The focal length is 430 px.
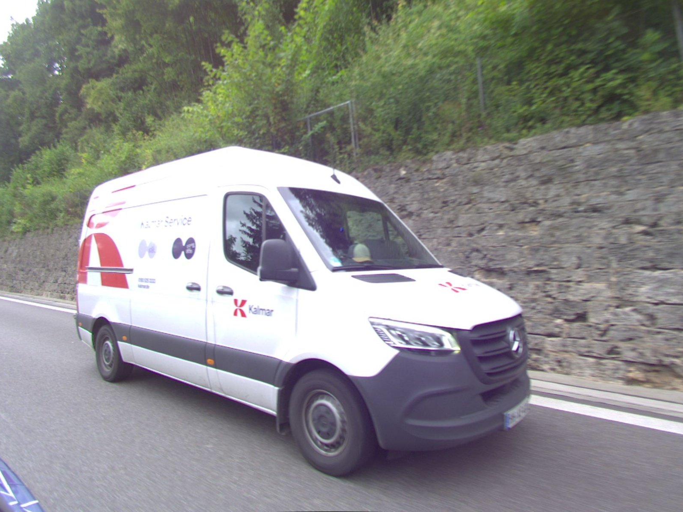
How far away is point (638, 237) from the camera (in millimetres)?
4989

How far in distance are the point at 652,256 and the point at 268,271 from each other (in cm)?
432

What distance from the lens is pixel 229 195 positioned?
5.17m

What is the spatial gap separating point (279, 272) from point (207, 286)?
0.71 meters

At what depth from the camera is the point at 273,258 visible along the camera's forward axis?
4.29m

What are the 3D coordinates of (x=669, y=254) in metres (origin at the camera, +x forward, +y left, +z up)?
(4.80, -3.62, 0.02)

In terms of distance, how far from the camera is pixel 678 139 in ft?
16.4

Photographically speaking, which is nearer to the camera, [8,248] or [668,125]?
[668,125]

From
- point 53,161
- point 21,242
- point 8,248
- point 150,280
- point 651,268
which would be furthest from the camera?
point 53,161

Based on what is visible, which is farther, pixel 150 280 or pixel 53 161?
pixel 53 161

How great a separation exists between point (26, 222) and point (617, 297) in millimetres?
27172

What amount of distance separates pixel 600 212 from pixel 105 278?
6138 mm

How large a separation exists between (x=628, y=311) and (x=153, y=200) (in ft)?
17.8

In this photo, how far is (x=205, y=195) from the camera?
4.91 m

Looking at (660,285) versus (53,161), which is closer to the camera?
(660,285)

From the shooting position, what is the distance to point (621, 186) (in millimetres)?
5250

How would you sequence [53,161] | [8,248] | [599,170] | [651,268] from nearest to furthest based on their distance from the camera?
[651,268], [599,170], [8,248], [53,161]

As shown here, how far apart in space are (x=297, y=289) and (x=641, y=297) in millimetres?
3870

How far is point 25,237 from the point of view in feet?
74.5

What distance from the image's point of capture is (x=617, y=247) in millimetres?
5133

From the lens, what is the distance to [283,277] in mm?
4060

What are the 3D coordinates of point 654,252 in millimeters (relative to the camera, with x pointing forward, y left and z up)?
(4864, -3502, 39)

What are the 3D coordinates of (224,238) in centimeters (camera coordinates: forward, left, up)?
(400, 111, 16)
